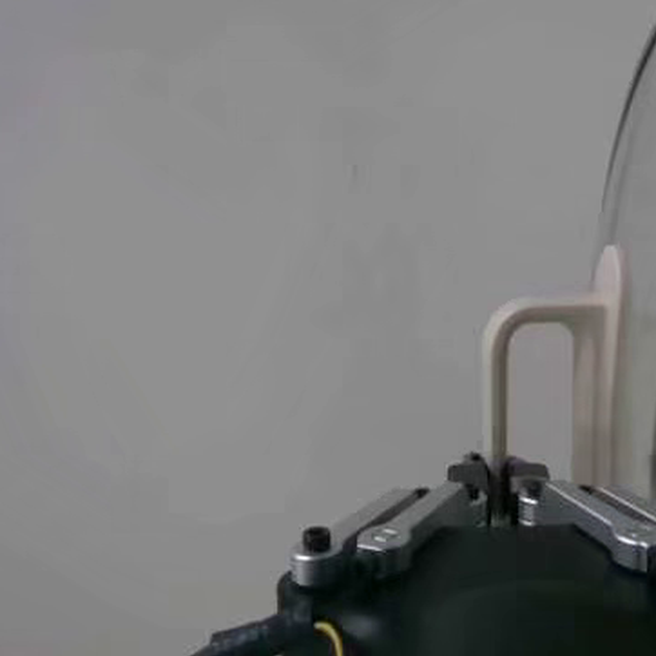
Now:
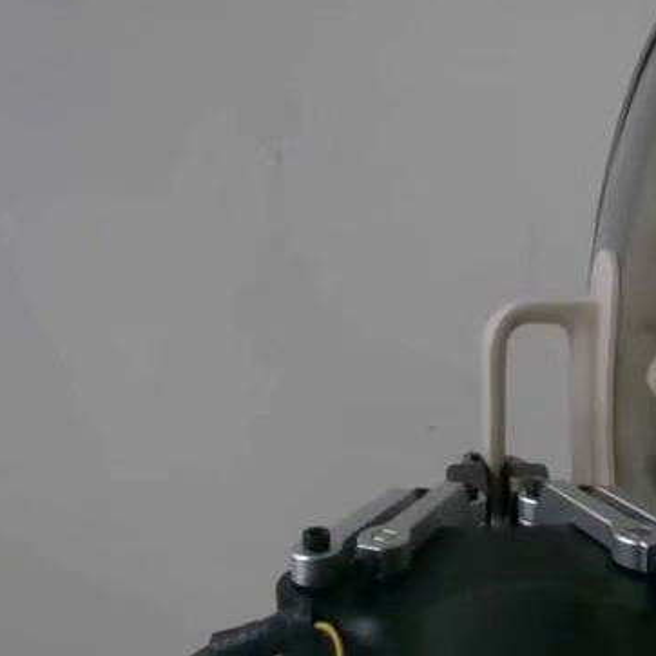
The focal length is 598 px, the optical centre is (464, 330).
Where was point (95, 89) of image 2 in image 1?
[190, 89]
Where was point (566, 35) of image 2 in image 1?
[649, 77]
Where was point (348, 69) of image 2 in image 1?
[436, 92]
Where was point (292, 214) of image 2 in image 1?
[368, 226]
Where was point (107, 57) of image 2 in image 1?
[205, 59]
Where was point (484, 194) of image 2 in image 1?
[556, 224]
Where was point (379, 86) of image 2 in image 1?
[464, 110]
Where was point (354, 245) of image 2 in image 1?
[425, 261]
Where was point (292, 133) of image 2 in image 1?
[376, 148]
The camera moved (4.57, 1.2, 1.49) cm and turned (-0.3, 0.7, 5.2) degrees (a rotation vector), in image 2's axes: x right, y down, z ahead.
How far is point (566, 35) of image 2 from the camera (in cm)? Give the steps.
Match in image 1: (649, 77)
Lens distortion: small
With the camera's turn undone = (649, 77) rotated by (0.3, -0.7, -5.2) degrees = (618, 59)
Parallax in x = 618 - 566 = 52 px
Pixels from centre = 618 - 464 = 154 px
Depth = (focal length * move right - pixels from centre * move ahead) / parallax = (598 * 4.57 - 154 * 1.49) / 52 = (2732.86 - 229.46) / 52 = 2503.4 / 52 = 48.1 cm
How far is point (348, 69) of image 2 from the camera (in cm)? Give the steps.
Match in image 1: (436, 92)
Lens distortion: small
With the camera's turn undone = (436, 92) rotated by (0.3, -0.7, -5.2) degrees = (407, 92)
Parallax in x = 407 - 348 = 59 px
Pixels from centre = 407 - 464 = -57 px
Depth = (focal length * move right - pixels from centre * move ahead) / parallax = (598 * 4.57 - (-57) * 1.49) / 59 = (2732.86 - (-84.93)) / 59 = 2817.79 / 59 = 47.8 cm
